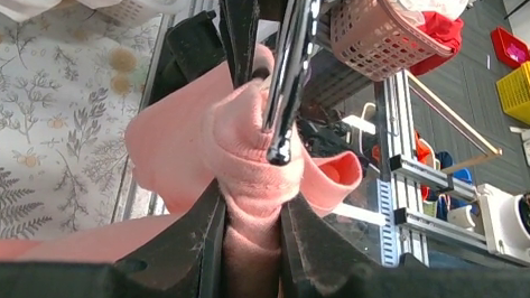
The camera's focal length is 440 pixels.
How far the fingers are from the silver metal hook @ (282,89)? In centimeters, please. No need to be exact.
Approx. 5 centimeters.
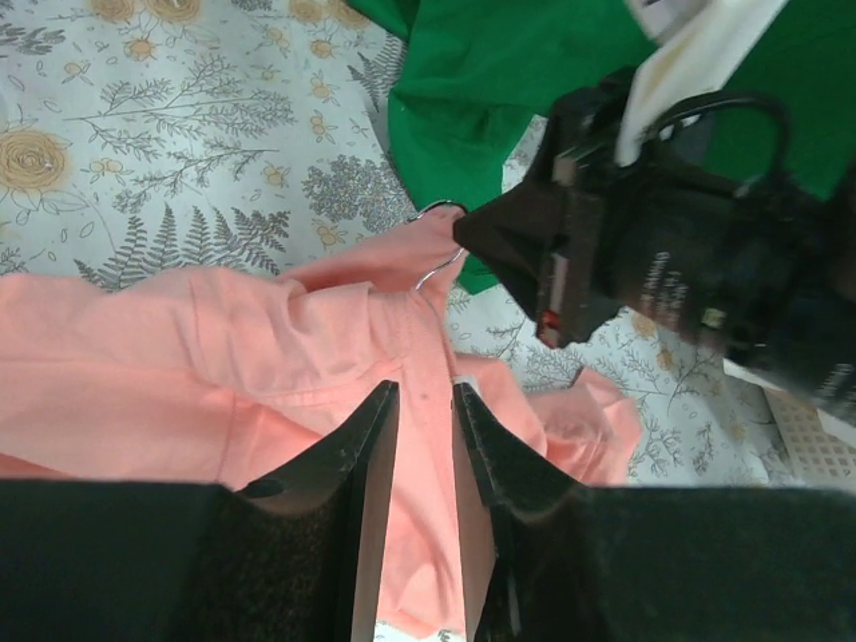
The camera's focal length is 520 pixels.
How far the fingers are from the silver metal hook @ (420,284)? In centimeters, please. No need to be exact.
Approx. 14 centimeters.
